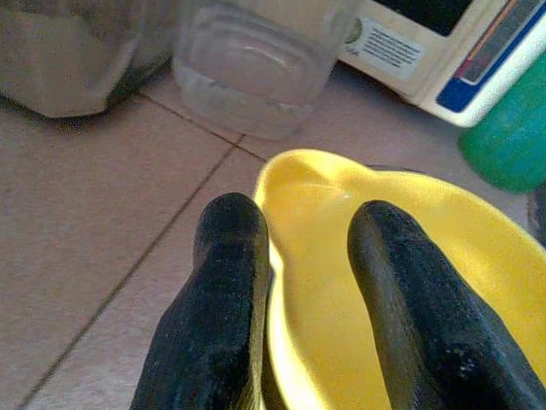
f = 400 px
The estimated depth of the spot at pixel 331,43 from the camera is 22.1 cm.
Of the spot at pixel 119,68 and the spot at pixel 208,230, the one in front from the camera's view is the spot at pixel 208,230.
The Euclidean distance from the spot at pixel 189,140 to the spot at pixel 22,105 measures 8.1 cm.
